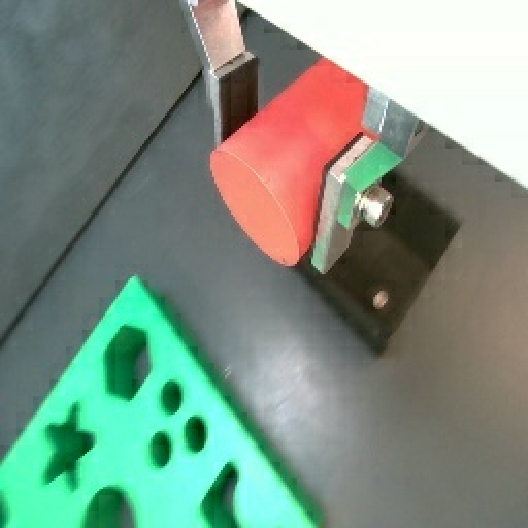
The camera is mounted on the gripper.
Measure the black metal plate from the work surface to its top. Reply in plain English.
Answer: The black metal plate stands 68 millimetres high.
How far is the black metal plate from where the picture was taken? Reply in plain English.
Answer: The scene depth at the black metal plate is 296 millimetres.
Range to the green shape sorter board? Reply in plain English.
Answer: From the lens, the green shape sorter board is about 271 millimetres away.
